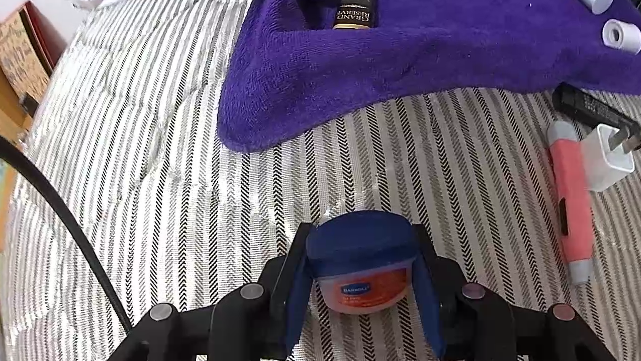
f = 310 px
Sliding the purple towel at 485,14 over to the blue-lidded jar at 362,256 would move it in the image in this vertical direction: down.
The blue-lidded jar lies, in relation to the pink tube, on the left side of it in the image.
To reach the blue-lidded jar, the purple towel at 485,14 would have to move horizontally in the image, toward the left.
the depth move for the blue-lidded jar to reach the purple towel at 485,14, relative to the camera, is farther
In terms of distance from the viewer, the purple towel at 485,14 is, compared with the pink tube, farther.
